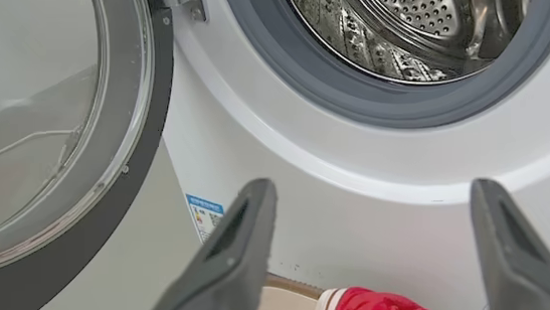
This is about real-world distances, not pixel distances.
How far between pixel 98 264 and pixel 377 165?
22.49 inches

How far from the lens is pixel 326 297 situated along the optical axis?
1.758ft

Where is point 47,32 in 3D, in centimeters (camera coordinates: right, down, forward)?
(-19.5, -10.7, 47.4)

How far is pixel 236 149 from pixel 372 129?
18.7 centimetres

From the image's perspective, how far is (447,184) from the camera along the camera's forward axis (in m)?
0.496

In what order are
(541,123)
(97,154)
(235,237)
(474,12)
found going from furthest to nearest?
(474,12) → (97,154) → (541,123) → (235,237)

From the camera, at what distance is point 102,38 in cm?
49.7

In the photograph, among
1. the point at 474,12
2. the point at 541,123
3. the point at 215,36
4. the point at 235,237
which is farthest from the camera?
the point at 474,12

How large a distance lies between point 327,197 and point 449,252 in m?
0.155

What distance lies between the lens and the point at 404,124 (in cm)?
49.0

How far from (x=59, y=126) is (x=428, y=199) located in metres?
0.362

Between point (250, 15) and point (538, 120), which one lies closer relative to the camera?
point (538, 120)

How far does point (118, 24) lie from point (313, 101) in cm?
20.0

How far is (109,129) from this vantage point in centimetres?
51.3

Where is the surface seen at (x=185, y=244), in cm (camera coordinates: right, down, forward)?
(-15.2, 15.3, 89.4)

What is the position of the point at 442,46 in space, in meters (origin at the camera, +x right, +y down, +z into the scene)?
(0.282, -0.185, 0.815)

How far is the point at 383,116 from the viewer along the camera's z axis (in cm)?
50.0

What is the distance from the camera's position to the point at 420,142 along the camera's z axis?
49.1 centimetres

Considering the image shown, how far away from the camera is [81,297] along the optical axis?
0.839m

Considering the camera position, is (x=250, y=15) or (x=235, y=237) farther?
(x=250, y=15)

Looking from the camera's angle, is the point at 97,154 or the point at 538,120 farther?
the point at 97,154

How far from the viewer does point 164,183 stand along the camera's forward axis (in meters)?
1.067

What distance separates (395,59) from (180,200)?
49.5 centimetres
